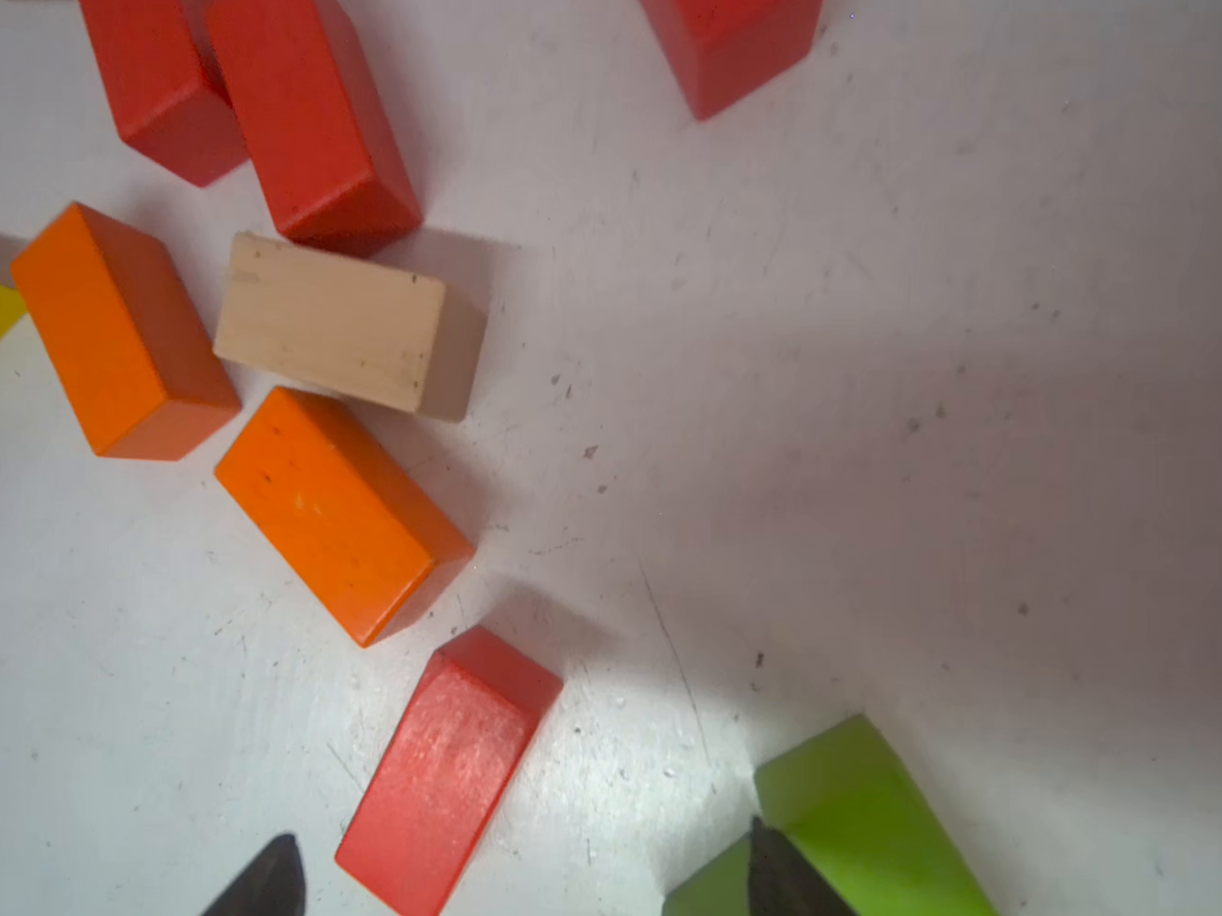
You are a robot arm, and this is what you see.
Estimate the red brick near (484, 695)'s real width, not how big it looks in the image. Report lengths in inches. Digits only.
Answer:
1.1
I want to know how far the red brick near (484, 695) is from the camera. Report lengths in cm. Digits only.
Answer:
14.6
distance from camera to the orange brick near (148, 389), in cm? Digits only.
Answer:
16.6
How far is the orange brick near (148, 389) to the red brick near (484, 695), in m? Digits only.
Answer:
0.116
